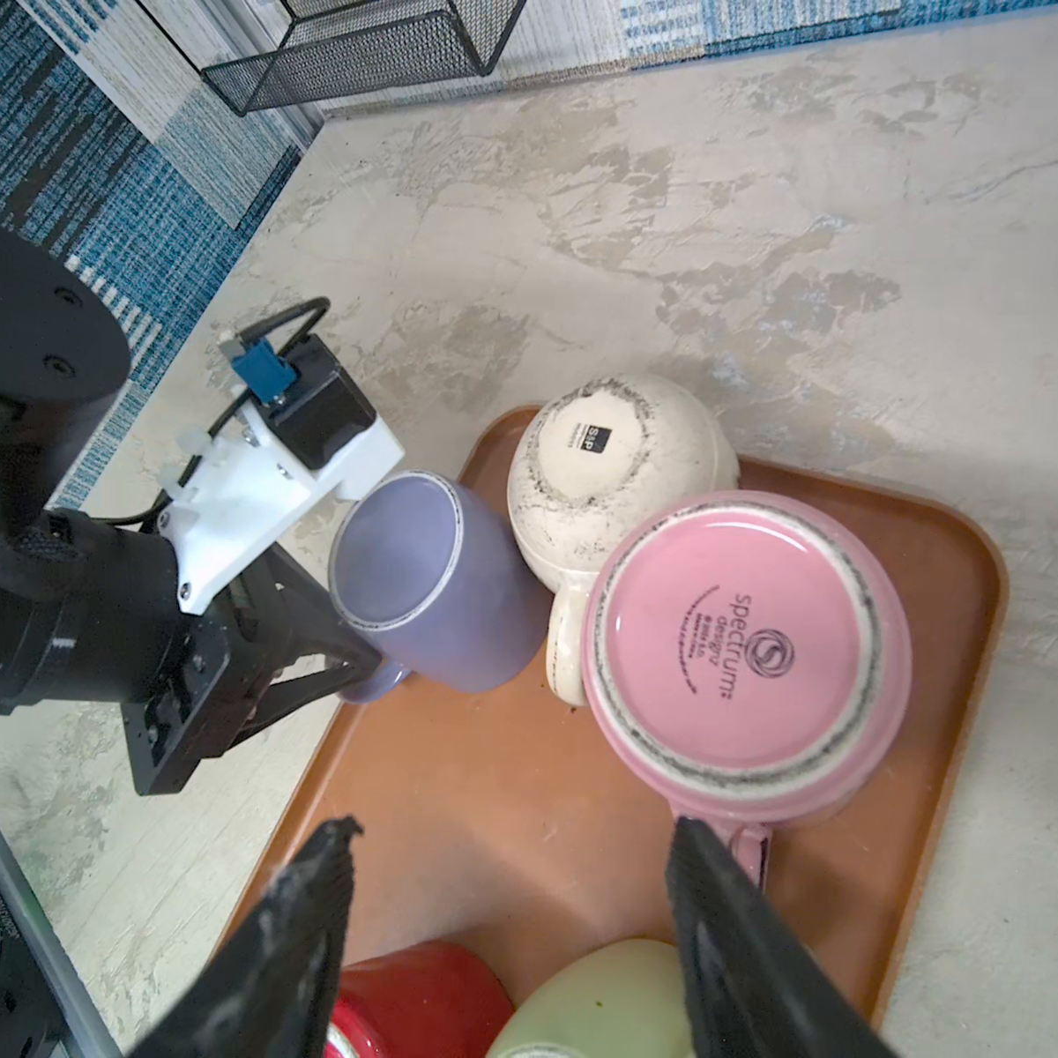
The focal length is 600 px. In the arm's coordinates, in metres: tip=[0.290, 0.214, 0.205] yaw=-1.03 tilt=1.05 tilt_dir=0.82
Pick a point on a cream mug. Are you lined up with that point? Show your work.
Cream mug: at (623, 446)
Where the gripper would land if lowered straight down: (706, 873)
Offset right in the image ≈ 0.007 m (measured parallel to the ground, though from here the point appears left of the landing spot)
Offset up in the image ≈ 0.134 m
Image right, in the arm's axes = (cos(yaw), sin(yaw)) = (cos(-1.03), sin(-1.03)) = (0.515, -0.857)
Image up, in the arm's axes = (-sin(yaw), cos(yaw)) = (0.857, 0.515)
Move = offset right · image right + offset up · image up = 0.007 · (0.515, -0.857) + 0.134 · (0.857, 0.515) = (0.118, 0.063) m
New position = tip + move = (0.290, 0.214) + (0.118, 0.063) = (0.408, 0.277) m
Length of the move = √(0.118² + 0.063²) = 0.134 m
Lined up (within 0.02 m)? 0.134 ≥ 0.02, so no
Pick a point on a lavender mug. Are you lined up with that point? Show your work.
Lavender mug: at (435, 589)
Where the gripper would land if lowered straight down: (706, 873)
Offset right in the image ≈ -0.078 m
Offset up in the image ≈ 0.098 m
Image right, in the arm's axes = (cos(yaw), sin(yaw)) = (cos(-1.03), sin(-1.03)) = (0.515, -0.857)
Image up, in the arm's axes = (-sin(yaw), cos(yaw)) = (0.857, 0.515)
Move = offset right · image right + offset up · image up = -0.078 · (0.515, -0.857) + 0.098 · (0.857, 0.515) = (0.044, 0.117) m
New position = tip + move = (0.290, 0.214) + (0.044, 0.117) = (0.334, 0.331) m
Length of the move = √(0.044² + 0.117²) = 0.125 m
Lined up (within 0.02 m)? 0.125 ≥ 0.02, so no
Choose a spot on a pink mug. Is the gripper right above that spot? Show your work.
Pink mug: at (747, 629)
Where the gripper would land if lowered straight down: (706, 873)
Offset right in the image ≈ 0.039 m
Offset up in the image ≈ 0.053 m
Image right, in the arm's axes = (cos(yaw), sin(yaw)) = (cos(-1.03), sin(-1.03)) = (0.515, -0.857)
Image up, in the arm's axes = (-sin(yaw), cos(yaw)) = (0.857, 0.515)
Move = offset right · image right + offset up · image up = 0.039 · (0.515, -0.857) + 0.053 · (0.857, 0.515) = (0.066, -0.006) m
New position = tip + move = (0.290, 0.214) + (0.066, -0.006) = (0.356, 0.208) m
Length of the move = √(0.066² + (-0.006)²) = 0.066 m
Lined up (within 0.02 m)? 0.066 ≥ 0.02, so no
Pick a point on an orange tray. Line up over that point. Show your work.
Orange tray: at (512, 850)
Where the gripper would land if lowered straight down: (706, 873)
Offset right in the image ≈ -0.086 m
Offset up in the image ≈ 0.011 m
Image right, in the arm's axes = (cos(yaw), sin(yaw)) = (cos(-1.03), sin(-1.03)) = (0.515, -0.857)
Image up, in the arm's axes = (-sin(yaw), cos(yaw)) = (0.857, 0.515)
Move = offset right · image right + offset up · image up = -0.086 · (0.515, -0.857) + 0.011 · (0.857, 0.515) = (-0.035, 0.079) m
New position = tip + move = (0.290, 0.214) + (-0.035, 0.079) = (0.255, 0.293) m
Length of the move = √((-0.035)² + 0.079²) = 0.086 m
Lined up to begin with (within 0.02 m)? 0.086 ≥ 0.02, so no
